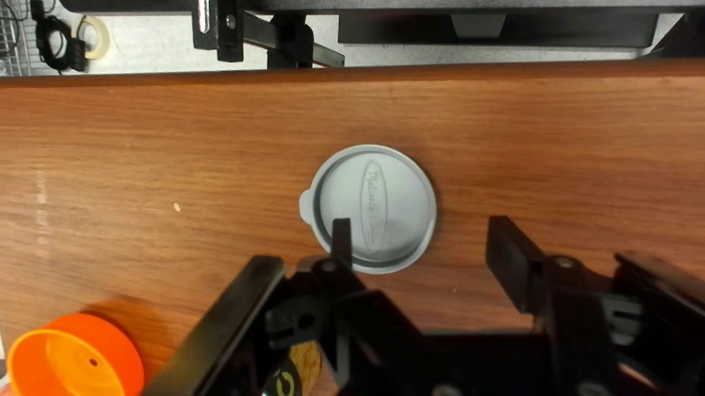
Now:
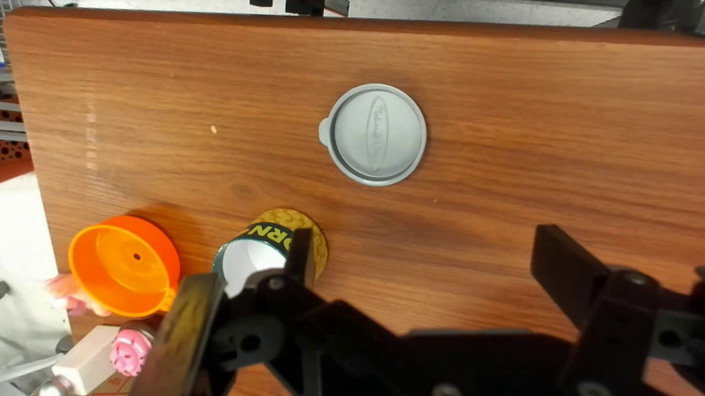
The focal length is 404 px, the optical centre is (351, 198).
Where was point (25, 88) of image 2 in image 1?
out of view
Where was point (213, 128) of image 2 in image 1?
[177, 206]
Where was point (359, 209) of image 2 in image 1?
hidden
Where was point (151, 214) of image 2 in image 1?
[109, 310]
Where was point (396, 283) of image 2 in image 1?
out of view
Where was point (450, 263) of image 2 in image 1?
hidden
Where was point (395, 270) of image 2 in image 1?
hidden
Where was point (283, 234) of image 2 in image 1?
hidden
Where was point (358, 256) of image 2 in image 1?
hidden
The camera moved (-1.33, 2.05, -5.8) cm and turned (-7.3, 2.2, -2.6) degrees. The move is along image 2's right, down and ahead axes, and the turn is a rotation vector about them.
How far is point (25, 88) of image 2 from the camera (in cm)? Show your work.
Match in image 1: out of view, so can't triangulate
Estimated depth ≈ 33.4 cm
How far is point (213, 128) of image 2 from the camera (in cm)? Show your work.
Match in image 1: (177, 206)
Lens distortion: small
Corrected for the turn = (177, 206) rotated by (7.3, -2.2, 2.6) degrees = (158, 146)
Shift in x = 158 − 213 = -55 px
Pixels from centre = 158 − 351 = -193 px
Depth = (focal length × move right − pixels from centre × move ahead) / shift = (404 × (-1.33) − (-193) × (-5.8)) / (-55) = (-537.32 − 1119.4) / (-55) = -1656.72 / (-55) = 30.1 cm
